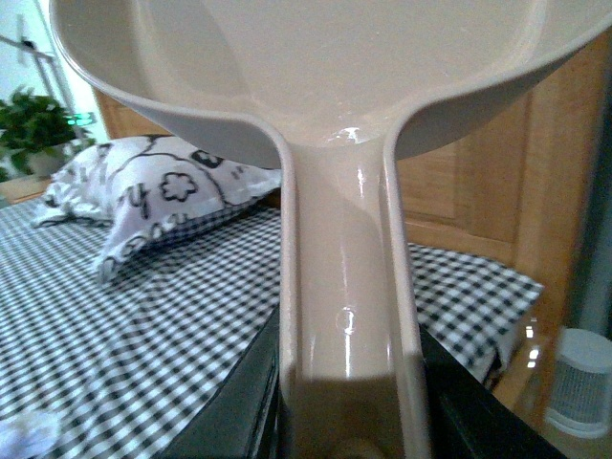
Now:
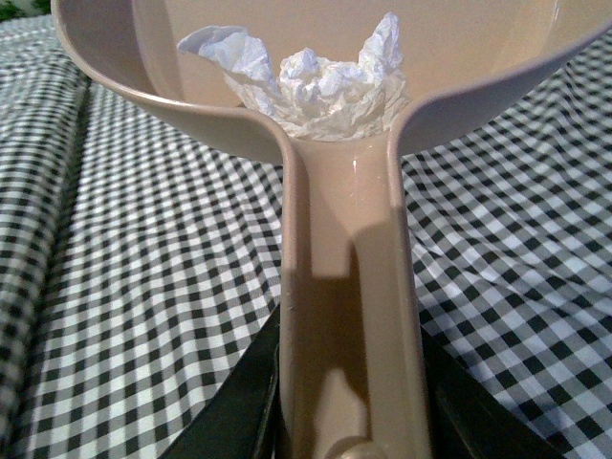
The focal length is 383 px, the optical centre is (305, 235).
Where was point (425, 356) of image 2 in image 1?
on the gripper
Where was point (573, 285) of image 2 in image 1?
hidden
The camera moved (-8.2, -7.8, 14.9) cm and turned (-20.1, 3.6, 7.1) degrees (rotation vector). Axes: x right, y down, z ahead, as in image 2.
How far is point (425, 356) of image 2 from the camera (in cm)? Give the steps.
Same point in image 1: it moves with the camera, so can't triangulate
Depth by eye ≈ 8.0 cm
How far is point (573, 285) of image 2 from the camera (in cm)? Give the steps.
Same point in image 1: hidden, so can't triangulate
Depth by eye ≈ 28.3 cm
